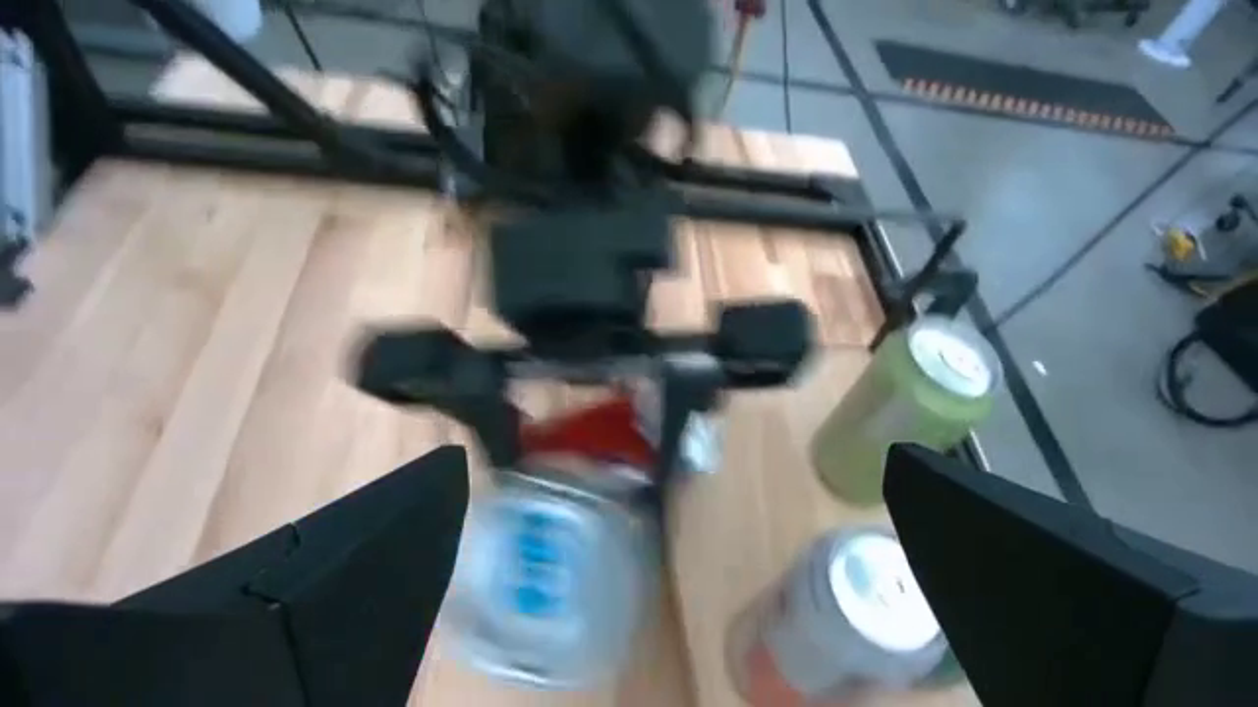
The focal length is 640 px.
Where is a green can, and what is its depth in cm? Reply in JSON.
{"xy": [918, 399], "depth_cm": 33.5}
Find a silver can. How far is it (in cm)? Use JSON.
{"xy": [836, 637], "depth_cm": 24.9}
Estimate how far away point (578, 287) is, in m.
0.21
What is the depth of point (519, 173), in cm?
27.3
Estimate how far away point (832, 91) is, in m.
2.73
